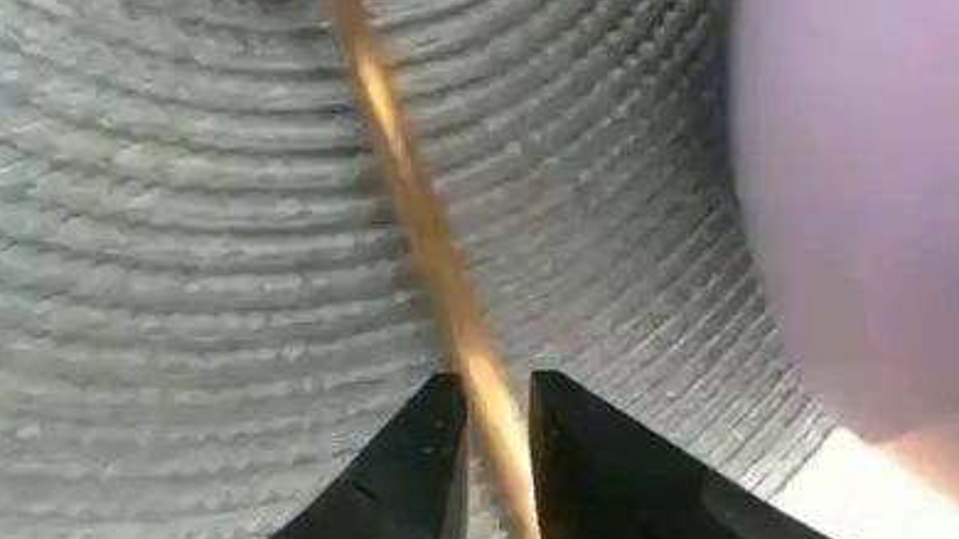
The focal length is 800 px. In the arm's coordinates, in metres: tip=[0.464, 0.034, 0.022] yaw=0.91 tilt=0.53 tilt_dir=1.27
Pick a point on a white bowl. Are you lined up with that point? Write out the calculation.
White bowl: pixel (952, 136)
Going straight down, the gripper lands at: (420, 380)
Offset right in the image: about 0.028 m
Offset up in the image: about 0.038 m
Image right, in the arm's axes = (cos(yaw), sin(yaw)) = (cos(0.91), sin(0.91)) = (0.614, 0.790)
Image up, in the arm's axes = (-sin(yaw), cos(yaw)) = (-0.790, 0.614)
Move = offset right * image right + offset up * image up = 0.028 * (0.614, 0.790) + 0.038 * (-0.790, 0.614) = (-0.013, 0.045) m
New position = tip + move = (0.464, 0.034) + (-0.013, 0.045) = (0.451, 0.079) m
Length of the move = sqrt((-0.013)^2 + 0.045^2) = 0.047 m
Lined up (within 0.02 m)? 0.047 >= 0.02, so no
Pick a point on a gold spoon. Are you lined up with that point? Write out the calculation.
Gold spoon: pixel (362, 62)
Going straight down, the gripper lands at: (420, 380)
Offset right in the image: about -0.010 m
Offset up in the image: about 0.048 m
Image right, in the arm's axes = (cos(yaw), sin(yaw)) = (cos(0.91), sin(0.91)) = (0.614, 0.790)
Image up, in the arm's axes = (-sin(yaw), cos(yaw)) = (-0.790, 0.614)
Move = offset right * image right + offset up * image up = -0.010 * (0.614, 0.790) + 0.048 * (-0.790, 0.614) = (-0.044, 0.022) m
New position = tip + move = (0.464, 0.034) + (-0.044, 0.022) = (0.420, 0.056) m
Length of the move = sqrt((-0.044)^2 + 0.022^2) = 0.049 m
Lined up (within 0.02 m)? 0.049 >= 0.02, so no
